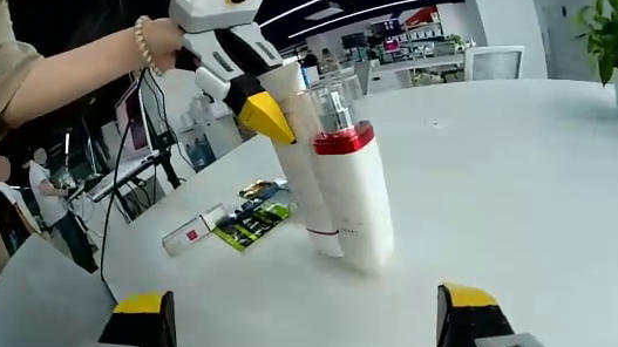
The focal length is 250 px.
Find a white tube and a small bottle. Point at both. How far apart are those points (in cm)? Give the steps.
White tube: at (282, 82), depth ≈ 18.1 cm
Small bottle: at (347, 164), depth ≈ 16.2 cm
Gap across the image ≈ 8.1 cm
Depth gap = 18.1 − 16.2 = 1.9 cm
Distance = √(gap across the image² + depth gap²) = √(8.1² + 1.9²) = 8.3 cm
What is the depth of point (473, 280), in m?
0.15
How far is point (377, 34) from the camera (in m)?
4.23
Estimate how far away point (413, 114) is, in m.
0.59
